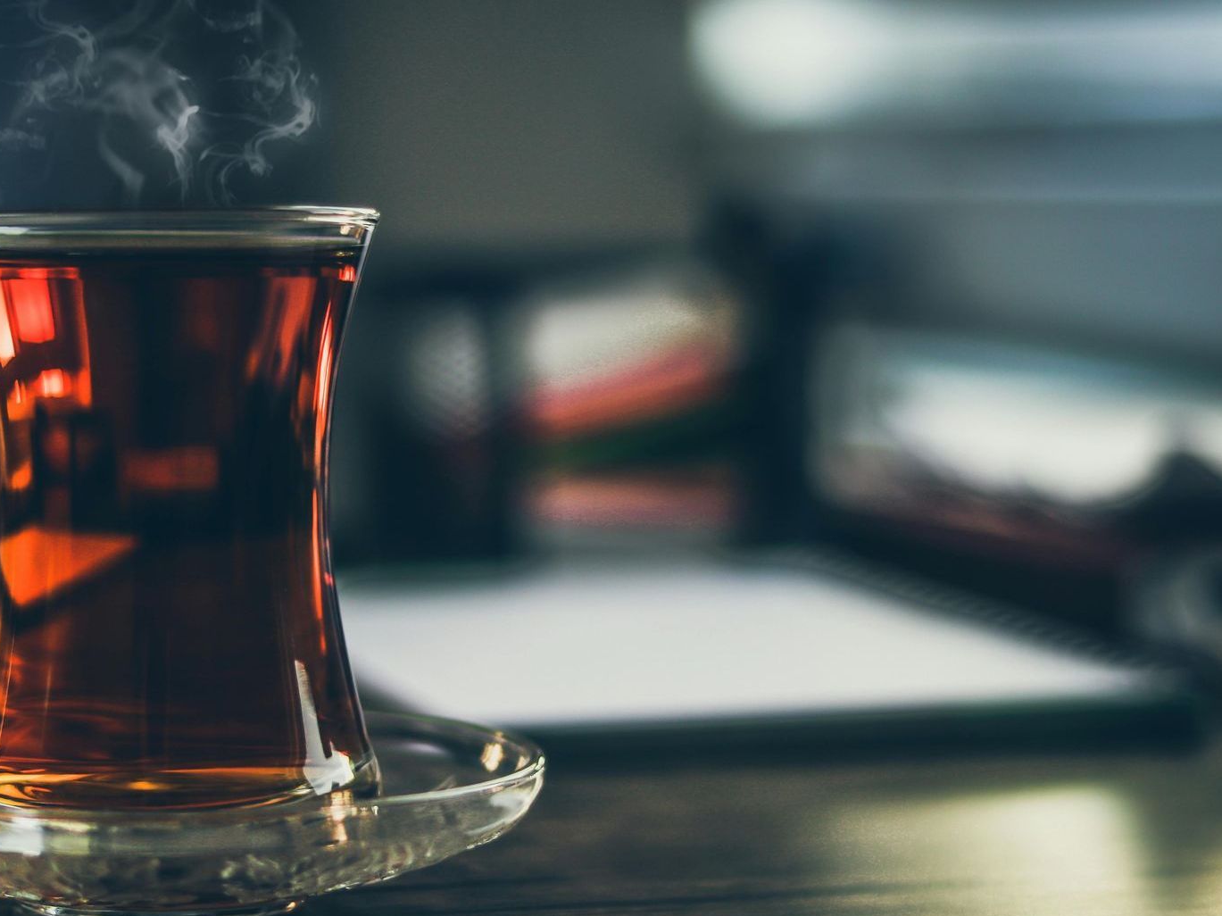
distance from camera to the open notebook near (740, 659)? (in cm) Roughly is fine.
Approximately 53cm.

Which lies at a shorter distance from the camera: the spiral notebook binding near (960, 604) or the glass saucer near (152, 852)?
Should be the glass saucer.

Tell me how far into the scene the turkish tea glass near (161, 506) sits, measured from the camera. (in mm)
Somewhere near 360mm.

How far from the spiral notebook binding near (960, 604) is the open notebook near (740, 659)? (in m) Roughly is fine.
Close to 0.09m.

